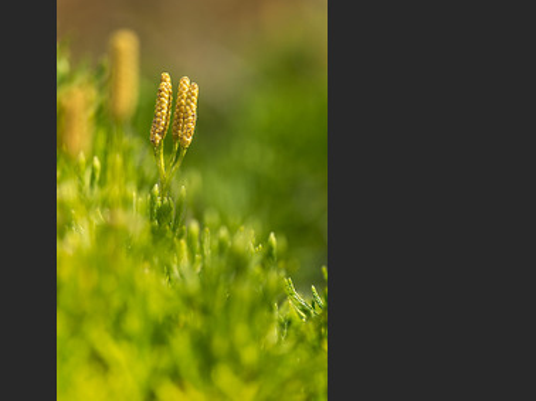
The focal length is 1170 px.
Q1. Taking depth into account, what's the distance between the upright spore cone @ <124, 74> and the surface at <173, 191>?
A1. Roughly 3.6 centimetres.

Q2. Which is closer to where the photo was taken from, the surface at <173, 191> or the surface at <175, 0>?
A2. The surface at <173, 191>.

Q3. What's the z-distance of the upright spore cone @ <124, 74> from the camera?
A3. Roughly 30.9 centimetres.

Q4. please estimate depth for the surface at <138, 176>
A4. Roughly 34.0 centimetres.

Q5. the depth at the surface at <263, 305>?
A5. Roughly 30.1 centimetres.

Q6. Estimate, in the real 3D scene, the distance from the surface at <138, 176> to the surface at <175, 0>.
A6. Roughly 6.9 centimetres.

